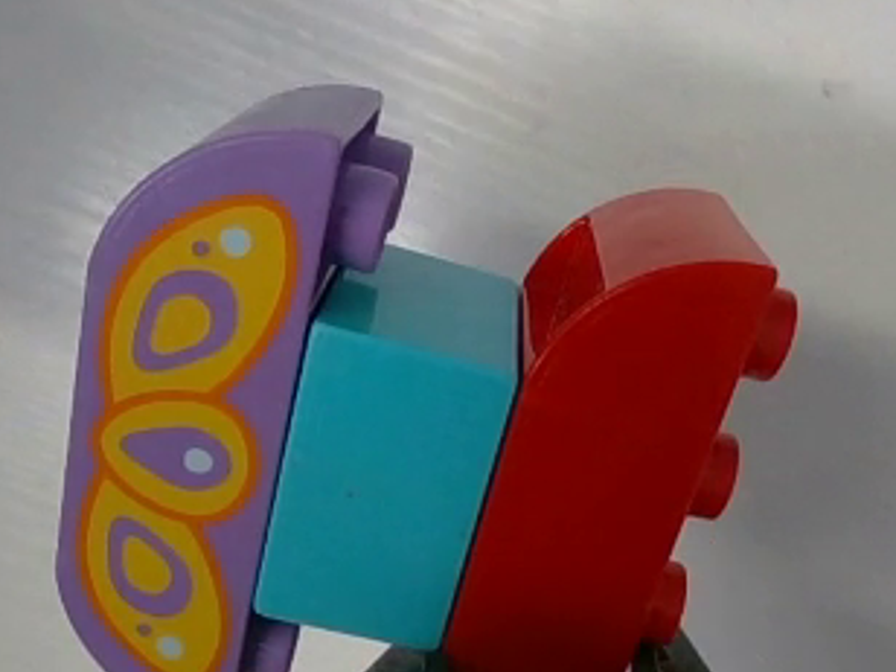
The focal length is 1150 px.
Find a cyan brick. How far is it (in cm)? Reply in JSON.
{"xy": [388, 464], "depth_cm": 11.1}
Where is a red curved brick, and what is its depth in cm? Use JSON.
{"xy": [615, 484], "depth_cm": 11.3}
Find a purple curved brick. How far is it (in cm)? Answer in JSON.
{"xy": [193, 440], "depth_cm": 10.9}
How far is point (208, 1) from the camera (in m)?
0.188
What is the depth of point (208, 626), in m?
0.118
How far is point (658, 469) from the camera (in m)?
0.113
